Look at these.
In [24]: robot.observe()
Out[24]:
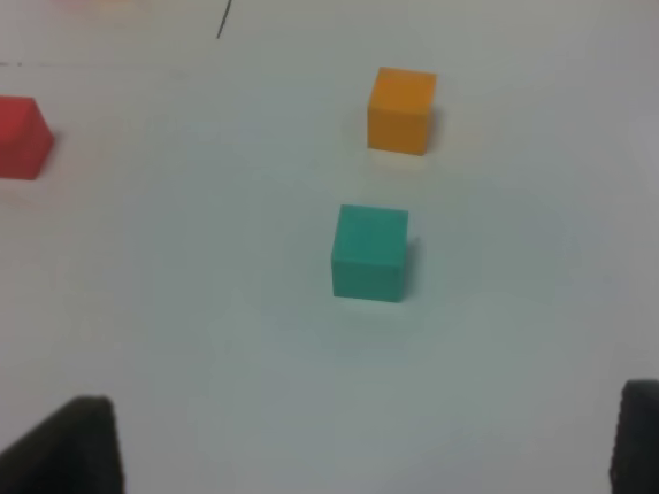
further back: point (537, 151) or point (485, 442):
Point (537, 151)
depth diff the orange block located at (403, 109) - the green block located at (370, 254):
7.0 centimeters
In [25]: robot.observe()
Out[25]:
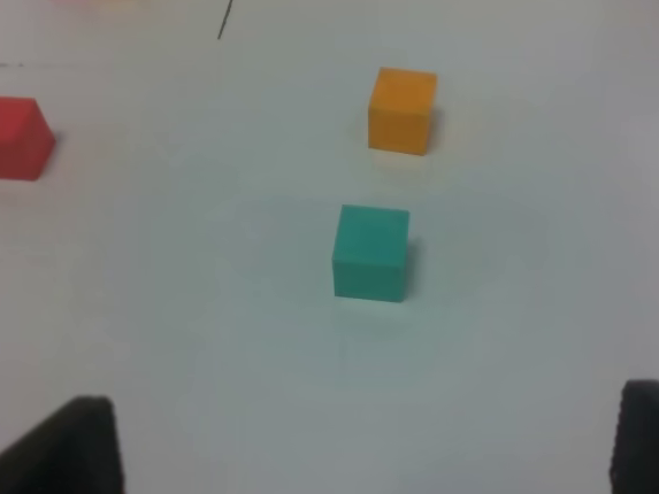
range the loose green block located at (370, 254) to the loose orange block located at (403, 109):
12.0 centimeters
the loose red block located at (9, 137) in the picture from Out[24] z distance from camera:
45.4 centimeters
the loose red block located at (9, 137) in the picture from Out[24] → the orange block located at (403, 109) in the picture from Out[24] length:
25.6 centimeters
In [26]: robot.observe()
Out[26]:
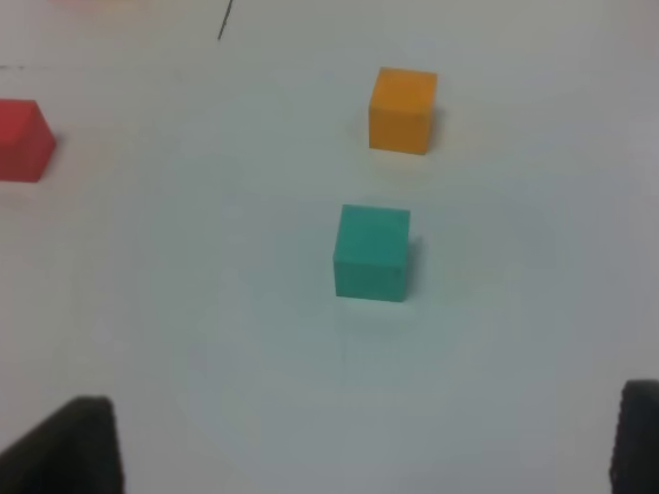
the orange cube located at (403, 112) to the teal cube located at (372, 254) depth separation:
7.0 centimeters
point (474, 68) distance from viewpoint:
53.8 centimeters
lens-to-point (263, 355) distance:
38.9 centimeters
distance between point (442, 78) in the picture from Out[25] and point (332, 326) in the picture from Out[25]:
23.6 centimeters
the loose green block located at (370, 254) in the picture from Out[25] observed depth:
38.7 centimeters
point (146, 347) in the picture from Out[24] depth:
39.5 centimeters
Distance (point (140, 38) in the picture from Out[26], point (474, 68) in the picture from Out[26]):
27.6 centimeters
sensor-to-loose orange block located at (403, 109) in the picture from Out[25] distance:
45.7 centimeters
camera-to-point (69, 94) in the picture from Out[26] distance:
54.4 centimeters
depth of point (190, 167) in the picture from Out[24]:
48.6 centimeters
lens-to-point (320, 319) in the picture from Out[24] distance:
40.2 centimeters
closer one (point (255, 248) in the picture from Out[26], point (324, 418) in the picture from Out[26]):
Point (324, 418) in the picture from Out[26]
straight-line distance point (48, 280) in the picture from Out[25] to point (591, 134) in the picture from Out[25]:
37.3 centimeters
